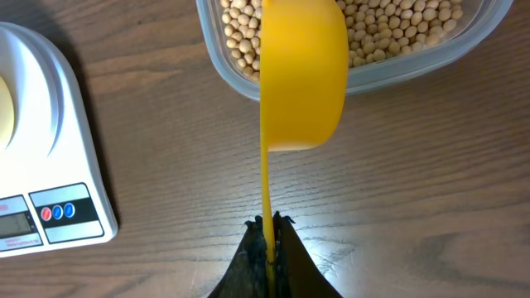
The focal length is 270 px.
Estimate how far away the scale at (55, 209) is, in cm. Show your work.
Physical span ~ 19.1 cm
Edges: (58, 50), (58, 248)
Apparent span = 248 - 50 = 198 px
Distance = focal length * physical span / apparent span = 270 * 19.1 / 198 = 26.0 cm
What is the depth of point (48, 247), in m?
0.27
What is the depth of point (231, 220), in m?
0.24
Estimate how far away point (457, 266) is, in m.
0.21
